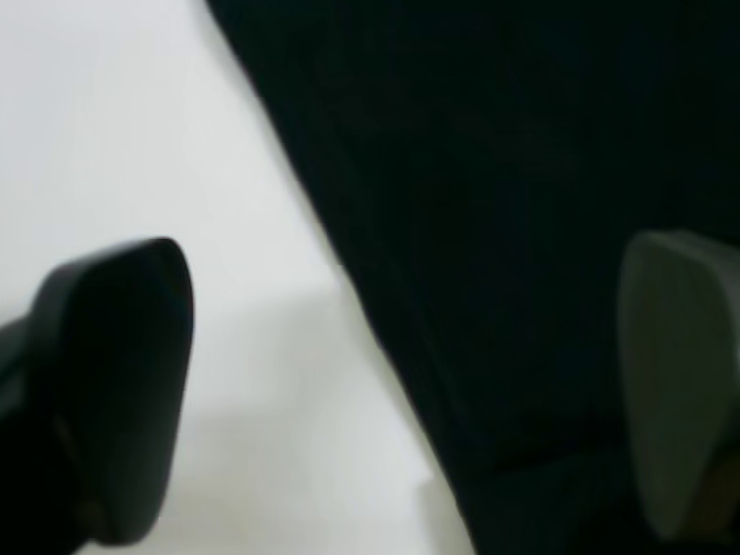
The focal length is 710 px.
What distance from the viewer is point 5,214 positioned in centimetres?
26.9

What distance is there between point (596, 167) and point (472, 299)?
0.162 ft

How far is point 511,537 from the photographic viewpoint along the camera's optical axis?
0.669 ft

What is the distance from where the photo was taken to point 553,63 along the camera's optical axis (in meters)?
0.188

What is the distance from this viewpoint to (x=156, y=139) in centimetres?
23.6

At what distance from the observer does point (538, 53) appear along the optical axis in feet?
0.621

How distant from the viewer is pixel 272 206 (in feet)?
0.727

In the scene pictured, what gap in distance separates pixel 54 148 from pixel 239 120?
0.246 ft

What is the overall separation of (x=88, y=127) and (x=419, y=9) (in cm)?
11.9

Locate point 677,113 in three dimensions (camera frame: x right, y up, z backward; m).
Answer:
(0.079, 0.042, -0.180)

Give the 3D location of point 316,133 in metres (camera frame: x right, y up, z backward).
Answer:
(-0.015, 0.042, -0.214)

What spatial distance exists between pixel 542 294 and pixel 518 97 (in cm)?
5.4

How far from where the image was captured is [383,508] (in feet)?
0.721

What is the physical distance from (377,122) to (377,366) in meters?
0.071

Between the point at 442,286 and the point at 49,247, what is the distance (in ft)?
0.479

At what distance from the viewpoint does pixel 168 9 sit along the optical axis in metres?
0.226

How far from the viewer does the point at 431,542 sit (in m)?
0.215

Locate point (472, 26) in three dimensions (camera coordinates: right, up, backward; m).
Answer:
(0.028, 0.067, -0.195)
